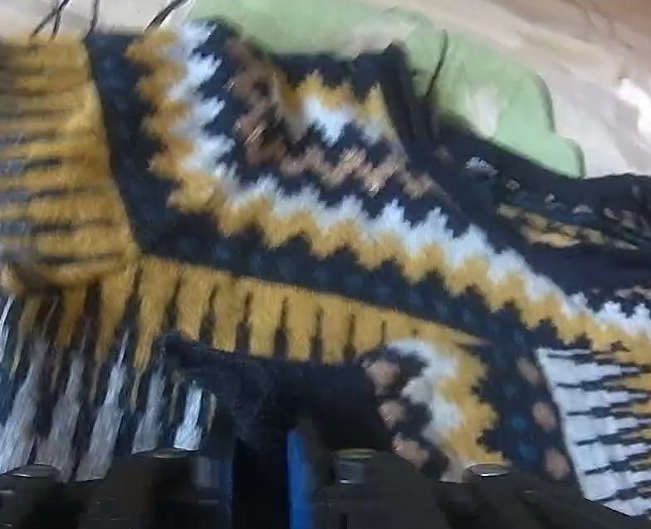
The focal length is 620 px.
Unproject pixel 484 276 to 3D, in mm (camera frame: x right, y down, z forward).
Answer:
(60, 4, 229)

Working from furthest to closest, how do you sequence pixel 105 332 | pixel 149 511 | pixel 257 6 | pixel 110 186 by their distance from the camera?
pixel 257 6, pixel 110 186, pixel 105 332, pixel 149 511

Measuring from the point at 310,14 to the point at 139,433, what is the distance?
209 mm

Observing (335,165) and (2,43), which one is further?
(335,165)

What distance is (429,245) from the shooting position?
0.745ft

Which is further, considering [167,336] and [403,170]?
[403,170]

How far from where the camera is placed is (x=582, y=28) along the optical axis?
1.538 feet

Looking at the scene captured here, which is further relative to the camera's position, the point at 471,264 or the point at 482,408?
the point at 471,264

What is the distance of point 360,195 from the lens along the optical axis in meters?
0.231

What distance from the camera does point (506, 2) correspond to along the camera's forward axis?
42.0 cm

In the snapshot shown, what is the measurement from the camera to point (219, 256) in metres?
0.187

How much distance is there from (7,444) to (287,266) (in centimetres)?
10.3

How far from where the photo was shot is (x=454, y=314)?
214mm

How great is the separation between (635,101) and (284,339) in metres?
0.373

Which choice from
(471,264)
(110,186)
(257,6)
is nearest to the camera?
(110,186)

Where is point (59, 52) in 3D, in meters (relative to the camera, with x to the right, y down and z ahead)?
(-0.096, -0.079, 0.203)

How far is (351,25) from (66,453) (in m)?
0.229

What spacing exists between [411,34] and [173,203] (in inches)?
6.50

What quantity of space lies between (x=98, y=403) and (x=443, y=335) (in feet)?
0.381

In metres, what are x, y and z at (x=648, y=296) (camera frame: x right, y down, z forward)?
(0.154, 0.014, 0.264)

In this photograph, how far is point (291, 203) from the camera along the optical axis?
21.5 cm

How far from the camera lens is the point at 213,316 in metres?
0.173

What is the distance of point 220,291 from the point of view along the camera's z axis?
0.179 metres
